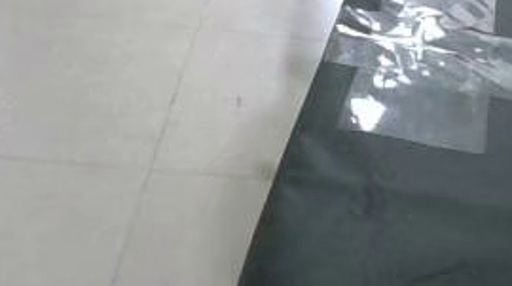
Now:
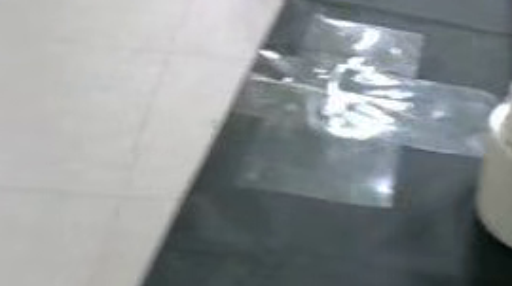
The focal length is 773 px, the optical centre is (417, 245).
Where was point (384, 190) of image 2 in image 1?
[477, 137]
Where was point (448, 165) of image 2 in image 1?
out of view
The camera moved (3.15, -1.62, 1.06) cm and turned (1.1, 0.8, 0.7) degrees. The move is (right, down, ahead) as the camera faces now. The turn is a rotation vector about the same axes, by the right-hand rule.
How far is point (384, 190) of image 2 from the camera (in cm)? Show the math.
In image 1: (477, 137)
Lens distortion: small
With the camera's turn undone = (477, 137) rotated by (-1.1, -0.8, -0.7) degrees = (465, 152)
Disparity in x = 465 - 384 = 81 px
Pixels from centre = 465 - 417 = 48 px
Depth = (focal length · move right - pixels from centre · move ahead) / disparity = (773 · 3.15 - 48 · 1.06) / 81 = (2434.95 - 50.88) / 81 = 2384.07 / 81 = 29.4 cm
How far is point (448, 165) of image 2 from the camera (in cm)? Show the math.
In image 1: out of view, so can't triangulate
Depth ≈ 30.8 cm
